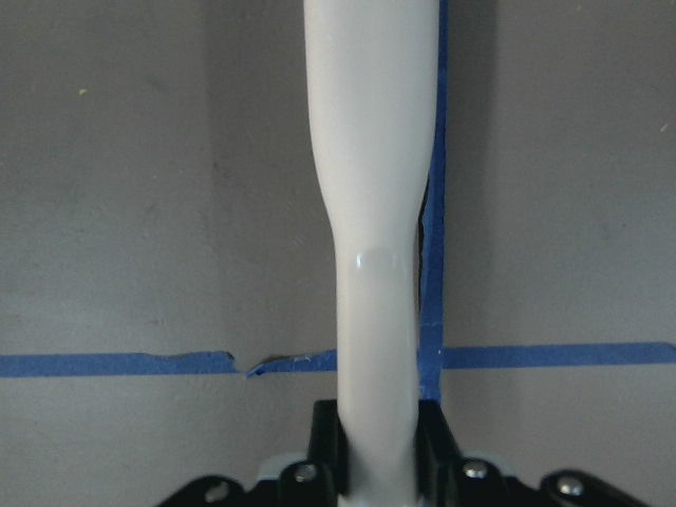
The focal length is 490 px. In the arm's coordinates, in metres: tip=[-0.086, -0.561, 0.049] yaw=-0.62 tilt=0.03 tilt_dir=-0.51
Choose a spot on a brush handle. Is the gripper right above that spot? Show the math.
Brush handle: at (370, 48)
Where the gripper would land: (376, 431)
Gap right in the image ≈ -0.001 m
Gap up in the image ≈ 0.117 m
Image right, in the arm's axes = (cos(yaw), sin(yaw)) = (cos(-0.62), sin(-0.62)) = (0.814, -0.581)
Image up, in the arm's axes = (-sin(yaw), cos(yaw)) = (0.581, 0.814)
Move = gap right * image right + gap up * image up = -0.001 * (0.814, -0.581) + 0.117 * (0.581, 0.814) = (0.067, 0.096) m
Target = tip + move = (-0.086, -0.561) + (0.067, 0.096) = (-0.019, -0.465) m
Length of the move = sqrt(0.067^2 + 0.096^2) = 0.117 m
Lined up (within 0.02 m)? 0.117 >= 0.02, so no
